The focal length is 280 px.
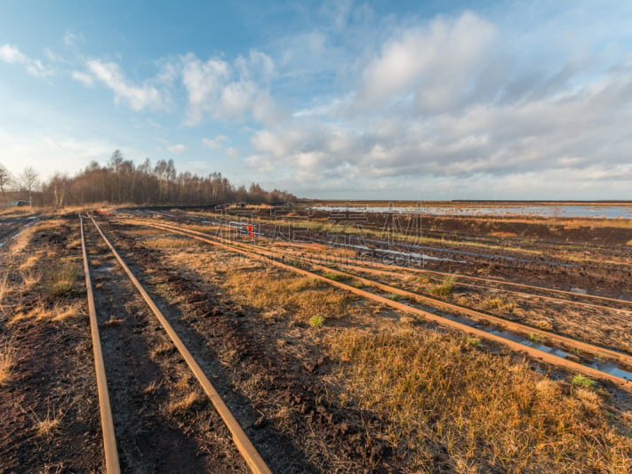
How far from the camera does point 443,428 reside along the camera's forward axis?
344 centimetres

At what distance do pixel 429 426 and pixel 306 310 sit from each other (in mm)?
4172

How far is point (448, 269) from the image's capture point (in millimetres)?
12679

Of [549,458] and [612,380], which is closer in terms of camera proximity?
[549,458]

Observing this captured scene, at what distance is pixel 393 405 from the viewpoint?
12.4 feet

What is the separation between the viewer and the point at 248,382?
14.0 ft

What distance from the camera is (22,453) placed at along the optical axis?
9.79 feet

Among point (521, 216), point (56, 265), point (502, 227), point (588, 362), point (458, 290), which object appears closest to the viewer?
point (588, 362)

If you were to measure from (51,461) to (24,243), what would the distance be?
19910mm

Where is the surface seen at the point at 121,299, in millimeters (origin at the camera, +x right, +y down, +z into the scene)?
(-5397, 1746, 7744)

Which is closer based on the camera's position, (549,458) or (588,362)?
(549,458)

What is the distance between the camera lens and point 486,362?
490 cm

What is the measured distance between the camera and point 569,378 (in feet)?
15.0

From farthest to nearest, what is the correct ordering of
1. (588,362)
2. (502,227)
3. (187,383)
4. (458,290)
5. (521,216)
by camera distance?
(521,216) → (502,227) → (458,290) → (588,362) → (187,383)

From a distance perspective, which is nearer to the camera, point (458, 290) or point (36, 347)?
point (36, 347)

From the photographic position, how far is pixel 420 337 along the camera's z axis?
5808 millimetres

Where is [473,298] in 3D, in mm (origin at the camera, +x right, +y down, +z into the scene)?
(4815, 1893, 8382)

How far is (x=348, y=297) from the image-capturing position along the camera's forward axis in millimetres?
8351

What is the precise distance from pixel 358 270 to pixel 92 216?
44.4 m

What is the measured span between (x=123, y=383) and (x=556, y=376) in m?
6.99

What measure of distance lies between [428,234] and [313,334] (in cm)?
2475

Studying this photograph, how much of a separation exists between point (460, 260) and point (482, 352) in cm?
1100

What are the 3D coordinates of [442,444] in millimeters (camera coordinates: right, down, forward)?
(1494, 2452, 3240)
